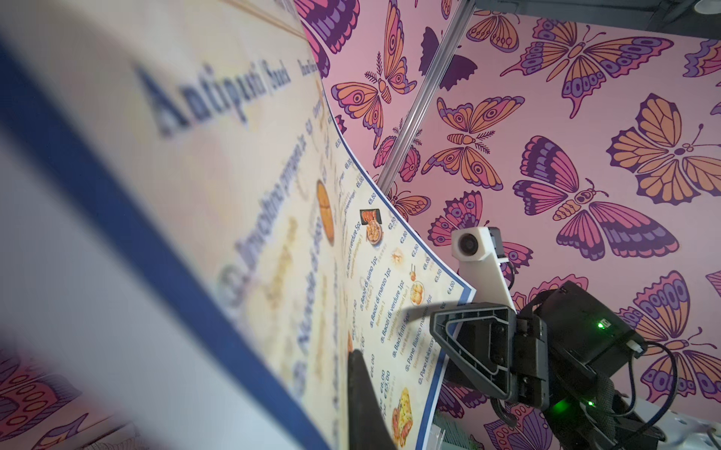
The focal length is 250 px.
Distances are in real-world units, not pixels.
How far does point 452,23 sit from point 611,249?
0.62 m

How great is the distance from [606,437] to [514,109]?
0.61 metres

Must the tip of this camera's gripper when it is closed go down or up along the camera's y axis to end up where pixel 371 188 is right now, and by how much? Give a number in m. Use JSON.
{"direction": "up", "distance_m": 0.076}

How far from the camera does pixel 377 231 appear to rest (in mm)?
209

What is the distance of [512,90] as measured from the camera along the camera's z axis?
2.032 feet

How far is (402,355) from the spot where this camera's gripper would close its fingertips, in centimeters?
11.4

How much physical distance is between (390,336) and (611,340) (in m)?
0.21

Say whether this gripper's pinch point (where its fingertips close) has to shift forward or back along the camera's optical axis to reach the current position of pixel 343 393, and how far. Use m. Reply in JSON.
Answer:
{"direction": "back", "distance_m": 0.025}

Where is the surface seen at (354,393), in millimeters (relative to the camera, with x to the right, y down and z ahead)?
(2, 45, 71)

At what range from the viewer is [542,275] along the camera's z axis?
57.4 centimetres

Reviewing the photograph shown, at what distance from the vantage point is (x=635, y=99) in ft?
1.68

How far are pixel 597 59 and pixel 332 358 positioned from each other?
31.66 inches

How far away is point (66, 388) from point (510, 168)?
34.30 inches

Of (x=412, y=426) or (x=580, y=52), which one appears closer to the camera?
(x=412, y=426)

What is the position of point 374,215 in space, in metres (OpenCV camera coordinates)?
(0.021, -0.004, 0.213)

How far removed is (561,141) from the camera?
1.861 feet

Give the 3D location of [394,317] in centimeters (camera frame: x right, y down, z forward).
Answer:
(3.5, 6.9, 19.3)

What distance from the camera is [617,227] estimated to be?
51.6 cm

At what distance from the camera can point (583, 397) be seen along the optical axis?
237 mm

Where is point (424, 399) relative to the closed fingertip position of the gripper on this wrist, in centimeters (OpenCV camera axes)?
(5.8, 7.9, 10.0)

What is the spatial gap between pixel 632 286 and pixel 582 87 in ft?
1.32

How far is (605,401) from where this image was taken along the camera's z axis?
230mm

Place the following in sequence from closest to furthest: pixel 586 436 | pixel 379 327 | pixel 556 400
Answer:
pixel 379 327 < pixel 586 436 < pixel 556 400

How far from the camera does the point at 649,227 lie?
1.622ft

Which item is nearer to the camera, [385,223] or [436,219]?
[385,223]

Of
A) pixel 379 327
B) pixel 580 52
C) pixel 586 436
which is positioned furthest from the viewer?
pixel 580 52

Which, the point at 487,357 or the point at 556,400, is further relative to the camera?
the point at 556,400
